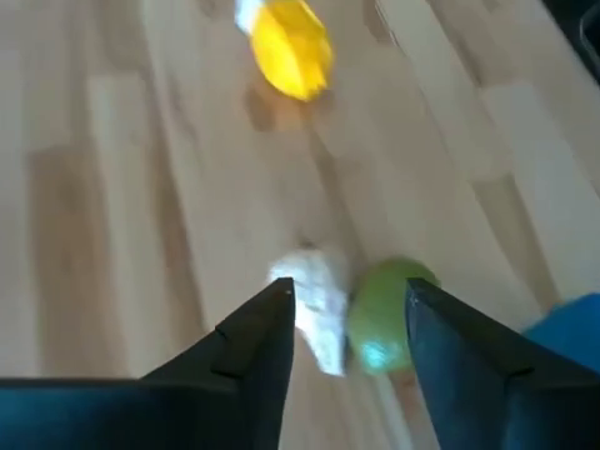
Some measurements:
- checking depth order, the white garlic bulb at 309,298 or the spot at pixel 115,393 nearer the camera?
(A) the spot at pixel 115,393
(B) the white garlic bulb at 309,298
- A
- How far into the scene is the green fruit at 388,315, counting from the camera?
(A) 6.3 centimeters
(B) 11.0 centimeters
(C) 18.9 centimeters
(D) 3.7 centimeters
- C
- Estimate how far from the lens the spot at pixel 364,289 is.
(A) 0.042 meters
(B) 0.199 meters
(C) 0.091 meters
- B
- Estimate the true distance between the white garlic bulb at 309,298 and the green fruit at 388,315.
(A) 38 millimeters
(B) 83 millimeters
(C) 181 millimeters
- A
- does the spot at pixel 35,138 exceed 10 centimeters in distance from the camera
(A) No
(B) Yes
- B
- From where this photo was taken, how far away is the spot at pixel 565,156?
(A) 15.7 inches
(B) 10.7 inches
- B
